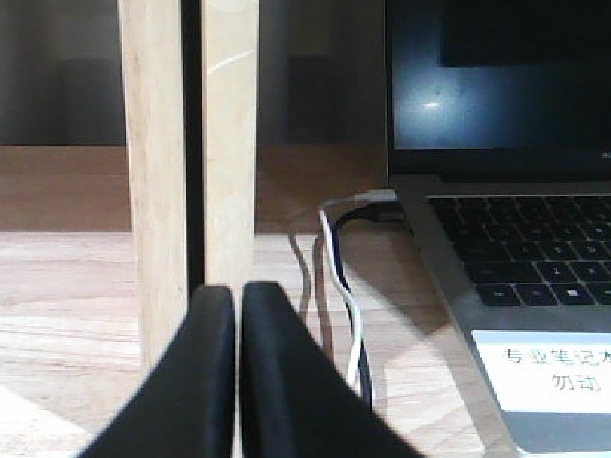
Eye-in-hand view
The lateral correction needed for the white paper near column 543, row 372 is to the right.
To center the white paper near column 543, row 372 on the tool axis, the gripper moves 14 cm right and 13 cm down.
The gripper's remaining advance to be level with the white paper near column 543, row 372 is 15 cm.
